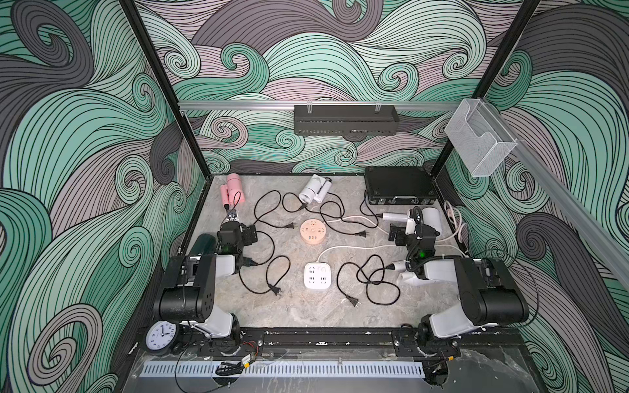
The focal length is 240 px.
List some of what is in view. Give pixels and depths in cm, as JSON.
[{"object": "black cord of white dryer", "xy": [360, 233], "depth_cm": 99.5}, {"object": "black cord of pink dryer", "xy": [231, 210], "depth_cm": 84.5}, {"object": "black cord of green dryer", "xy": [275, 290], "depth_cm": 84.5}, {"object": "black cord", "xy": [391, 267], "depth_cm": 88.7}, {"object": "pink round power strip", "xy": [313, 231], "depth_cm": 98.6}, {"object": "white hair dryer", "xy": [405, 276], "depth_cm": 82.7}]
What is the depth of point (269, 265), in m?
0.90
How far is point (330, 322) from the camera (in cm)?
79.1
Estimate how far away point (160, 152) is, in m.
0.90
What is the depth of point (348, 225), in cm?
104.1
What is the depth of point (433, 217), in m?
0.99
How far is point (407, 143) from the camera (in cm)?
113.7
